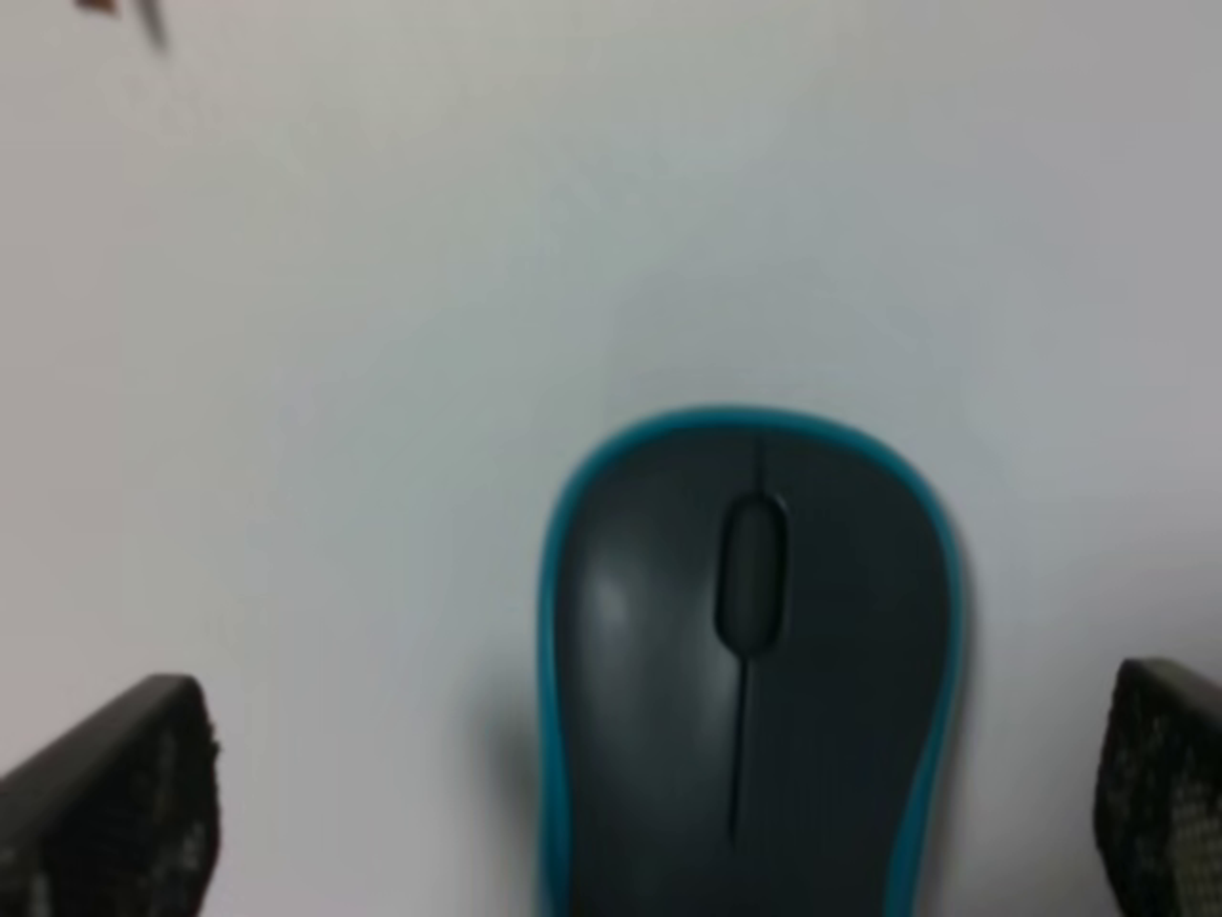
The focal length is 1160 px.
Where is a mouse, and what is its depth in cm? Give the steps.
Position in the image: (753, 591)
Edges: (539, 662), (961, 662)
Size in the image = 961 − 539 = 422 px
Actual size ≈ 5.6 cm
Distance = focal length × actual size / size in the image = 1160 × 5.6 / 422 = 15.4 cm
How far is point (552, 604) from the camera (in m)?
0.160
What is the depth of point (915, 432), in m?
0.165
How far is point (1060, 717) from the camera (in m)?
0.172
